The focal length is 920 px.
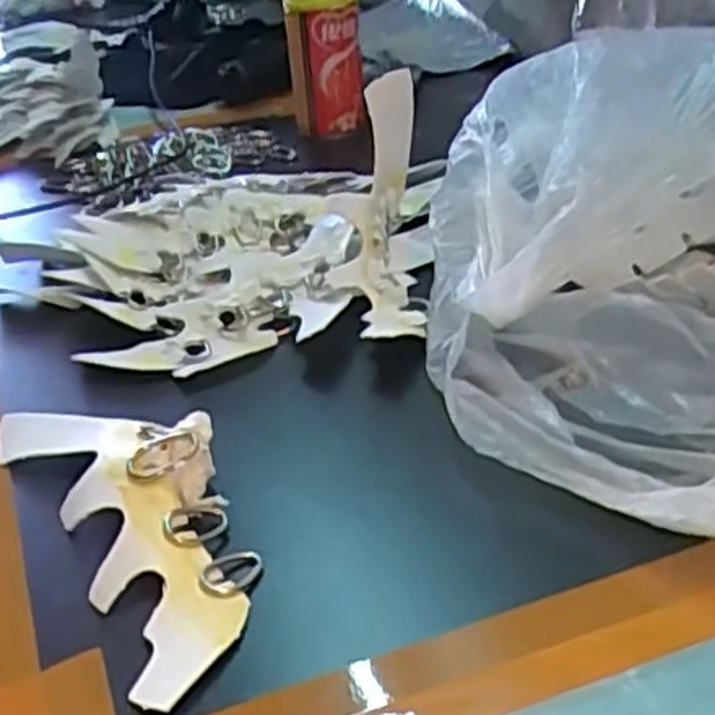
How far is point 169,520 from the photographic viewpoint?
0.40 meters

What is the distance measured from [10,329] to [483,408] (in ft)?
1.03

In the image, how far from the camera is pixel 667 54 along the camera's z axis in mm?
549

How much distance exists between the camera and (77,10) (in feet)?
4.47

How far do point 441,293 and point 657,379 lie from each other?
0.417ft

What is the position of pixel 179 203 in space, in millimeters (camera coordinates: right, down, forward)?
(-126, -109, 650)

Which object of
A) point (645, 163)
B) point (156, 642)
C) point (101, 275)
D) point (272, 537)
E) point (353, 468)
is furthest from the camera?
point (101, 275)

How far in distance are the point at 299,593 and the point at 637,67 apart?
36.6cm

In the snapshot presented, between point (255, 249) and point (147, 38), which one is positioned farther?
point (147, 38)

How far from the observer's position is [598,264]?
550mm

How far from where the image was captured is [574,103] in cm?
53.3

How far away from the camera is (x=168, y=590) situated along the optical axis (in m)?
0.37

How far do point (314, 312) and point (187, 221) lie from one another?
14.4 centimetres

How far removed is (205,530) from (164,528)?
2.0 centimetres

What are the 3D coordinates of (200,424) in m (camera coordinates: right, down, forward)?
(-0.073, 0.032, 0.428)

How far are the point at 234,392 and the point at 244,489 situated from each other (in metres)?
0.08

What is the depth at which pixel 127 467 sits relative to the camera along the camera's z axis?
0.42m

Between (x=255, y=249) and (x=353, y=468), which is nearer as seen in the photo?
(x=353, y=468)

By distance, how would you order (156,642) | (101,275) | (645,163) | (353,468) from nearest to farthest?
1. (156,642)
2. (353,468)
3. (645,163)
4. (101,275)

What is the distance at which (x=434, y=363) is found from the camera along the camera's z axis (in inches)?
19.59

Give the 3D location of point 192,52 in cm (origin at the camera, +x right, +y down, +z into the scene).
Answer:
(-17.1, -31.6, 95.2)

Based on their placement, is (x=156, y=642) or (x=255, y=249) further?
(x=255, y=249)

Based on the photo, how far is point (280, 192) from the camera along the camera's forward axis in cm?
66.3
